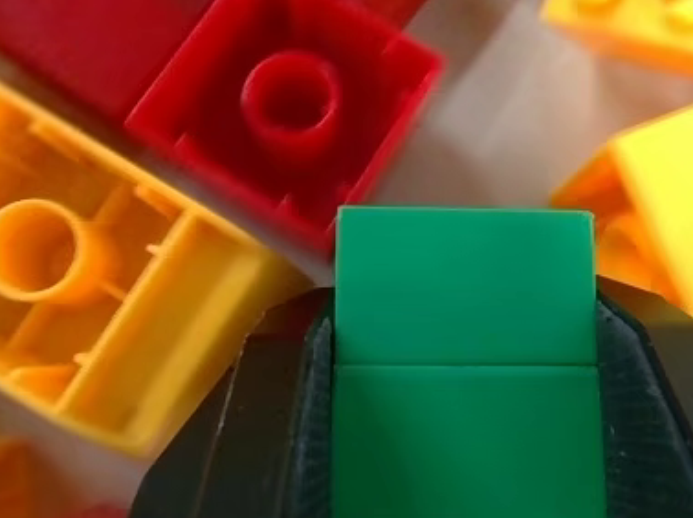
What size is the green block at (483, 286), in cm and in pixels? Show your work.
Physical size ≈ 3.1 cm
Opposite edges: (336, 286), (593, 286)
Apparent size = 593 - 336 = 257 px
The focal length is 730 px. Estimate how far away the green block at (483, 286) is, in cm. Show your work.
Depth = focal length × physical size / apparent size = 730 × 3.1 / 257 = 8.8 cm
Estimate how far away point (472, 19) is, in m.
0.120
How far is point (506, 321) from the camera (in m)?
0.086
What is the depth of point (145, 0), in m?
0.097
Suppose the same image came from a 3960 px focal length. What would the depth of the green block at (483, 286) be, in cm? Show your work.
Depth = focal length × physical size / apparent size = 3960 × 3.1 / 257 = 47.8 cm
